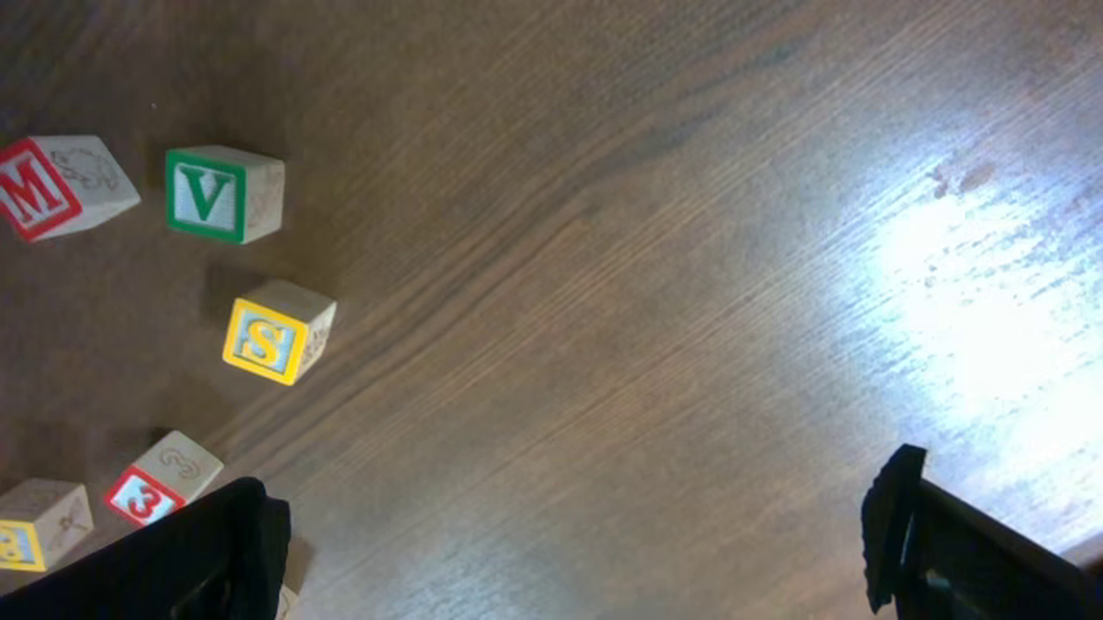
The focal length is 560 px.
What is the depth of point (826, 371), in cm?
25.6
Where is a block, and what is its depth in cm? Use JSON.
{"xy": [66, 188], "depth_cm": 20.7}
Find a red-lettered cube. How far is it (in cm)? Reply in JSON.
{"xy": [166, 479], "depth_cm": 25.4}
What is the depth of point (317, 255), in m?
0.245
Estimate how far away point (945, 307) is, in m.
0.244
